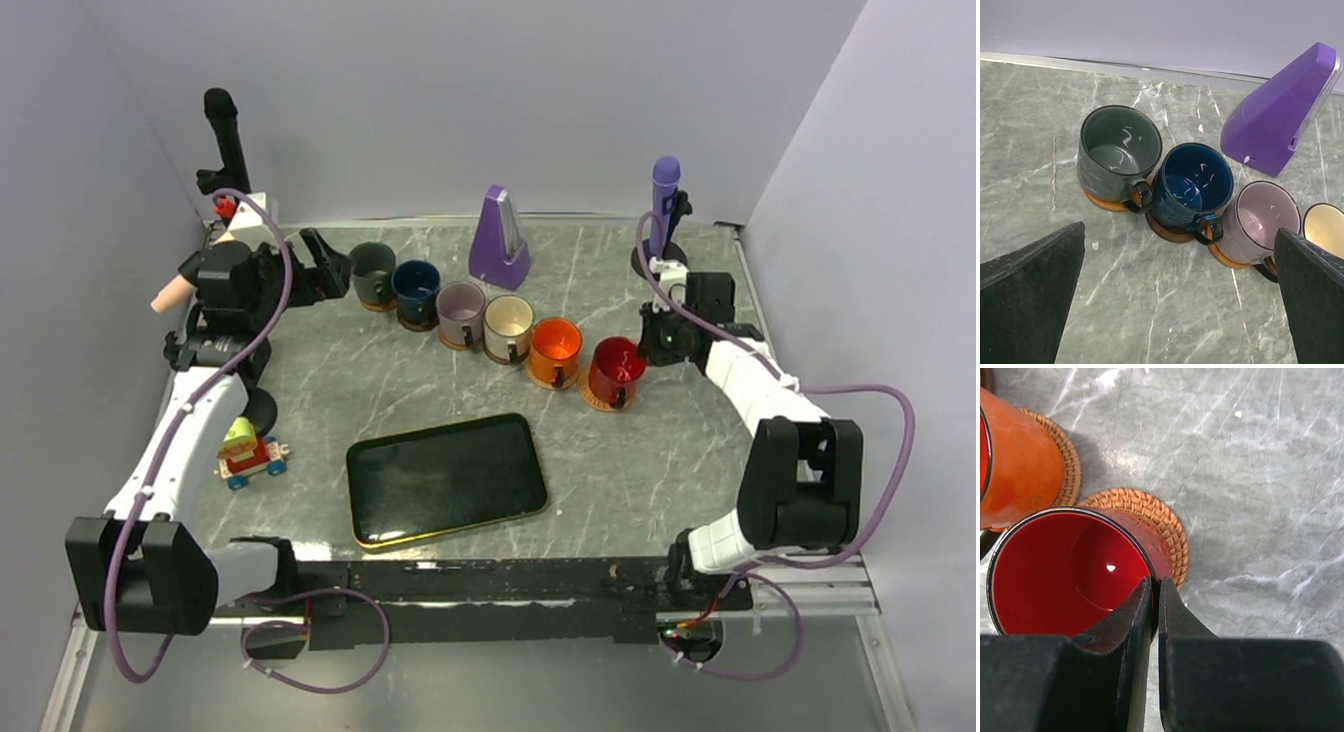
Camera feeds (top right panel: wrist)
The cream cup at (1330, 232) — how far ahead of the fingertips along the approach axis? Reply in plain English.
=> Along the tool axis, the cream cup at (1330, 232) sits beyond the tool tip by 16.9 centimetres.
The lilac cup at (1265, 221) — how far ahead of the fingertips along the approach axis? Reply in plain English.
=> Along the tool axis, the lilac cup at (1265, 221) sits beyond the tool tip by 18.0 centimetres.
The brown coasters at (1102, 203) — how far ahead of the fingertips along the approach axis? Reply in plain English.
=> Along the tool axis, the brown coasters at (1102, 203) sits beyond the tool tip by 17.4 centimetres.
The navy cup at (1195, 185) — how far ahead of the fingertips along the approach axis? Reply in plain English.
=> Along the tool axis, the navy cup at (1195, 185) sits beyond the tool tip by 21.3 centimetres.
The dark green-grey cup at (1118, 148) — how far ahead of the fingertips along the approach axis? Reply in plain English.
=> Along the tool axis, the dark green-grey cup at (1118, 148) sits beyond the tool tip by 24.0 centimetres.
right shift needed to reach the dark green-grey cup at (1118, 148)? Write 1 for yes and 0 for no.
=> 0
